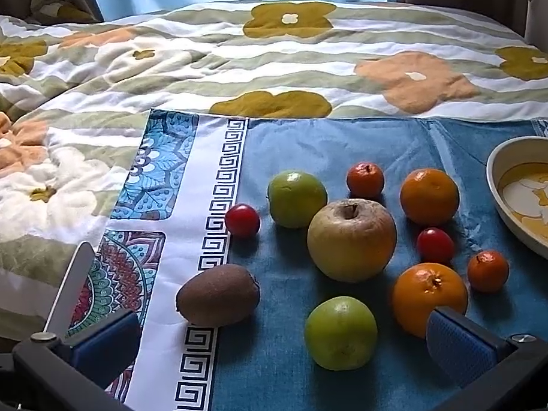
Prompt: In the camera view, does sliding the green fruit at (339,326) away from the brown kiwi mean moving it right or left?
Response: right

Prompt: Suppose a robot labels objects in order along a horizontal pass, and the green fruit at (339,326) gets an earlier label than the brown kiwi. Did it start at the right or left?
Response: right

